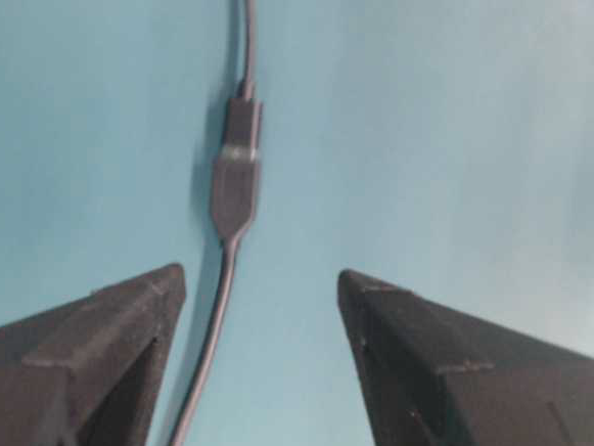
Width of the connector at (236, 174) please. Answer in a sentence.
To grasp the connector at (236, 174), the gripper must open about 2 centimetres.
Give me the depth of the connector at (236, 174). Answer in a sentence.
The distance from the camera to the connector at (236, 174) is 25 centimetres.
